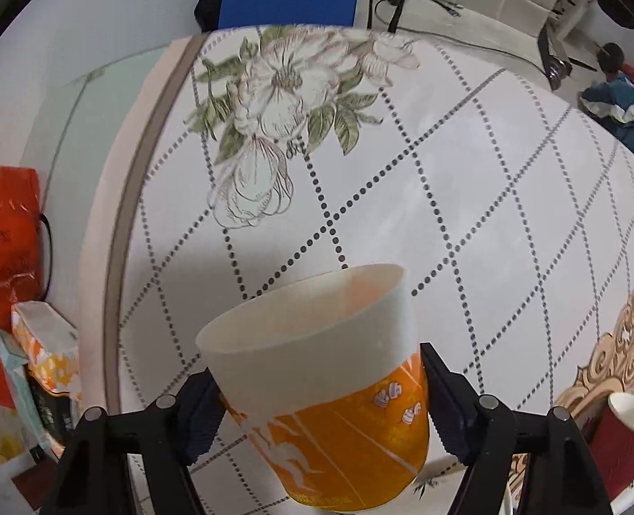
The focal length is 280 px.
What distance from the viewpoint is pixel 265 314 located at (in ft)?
0.412

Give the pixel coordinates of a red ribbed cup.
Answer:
[625,443]

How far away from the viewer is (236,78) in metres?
0.160

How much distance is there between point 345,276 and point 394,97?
4.57 inches

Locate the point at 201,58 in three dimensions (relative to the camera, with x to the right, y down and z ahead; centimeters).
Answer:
(-9.3, -16.0, 16.5)

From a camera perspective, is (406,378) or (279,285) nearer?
(406,378)

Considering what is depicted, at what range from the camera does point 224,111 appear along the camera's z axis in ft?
0.522

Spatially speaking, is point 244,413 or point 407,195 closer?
point 244,413

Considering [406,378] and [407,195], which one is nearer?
[406,378]

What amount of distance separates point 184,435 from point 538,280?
0.646 feet

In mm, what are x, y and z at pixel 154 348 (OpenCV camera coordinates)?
(-112, 60, 159)

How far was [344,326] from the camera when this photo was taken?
2.51 inches

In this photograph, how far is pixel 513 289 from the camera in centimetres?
13.5

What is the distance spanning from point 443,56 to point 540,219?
0.131 m

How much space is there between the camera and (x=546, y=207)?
0.133m

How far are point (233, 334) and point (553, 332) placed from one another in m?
0.199

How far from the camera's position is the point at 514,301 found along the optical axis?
0.135m

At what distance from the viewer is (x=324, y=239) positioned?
14.9 cm
